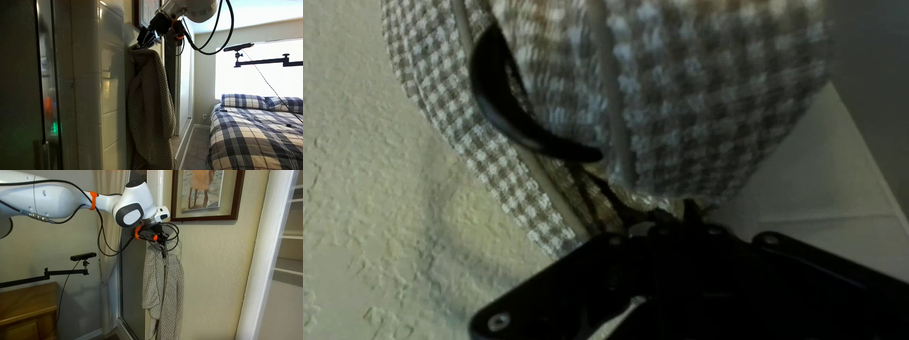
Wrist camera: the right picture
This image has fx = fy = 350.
**Question:** Pick the nearer of the spot at pixel column 382, row 167 and the spot at pixel column 304, row 273.
**Answer:** It's the spot at pixel column 304, row 273.

**Question:** Estimate the distance from the camera to the spot at pixel column 894, row 207. In centimetres, please. Round it.
**Answer:** Estimated at 23 centimeters.

**Question:** So how far away from us is the spot at pixel column 379, row 304 in this picture in centimetres? Round it.
**Answer:** It's roughly 15 centimeters from the lens.

**Question:** What's the camera's distance to the spot at pixel column 772, row 221 in centimetres? Round it.
**Answer:** 20 centimeters from the camera.

**Question:** What's the distance from my viewpoint to the spot at pixel column 866, row 187 in centimetres? Round it.
**Answer:** That's 23 centimeters.

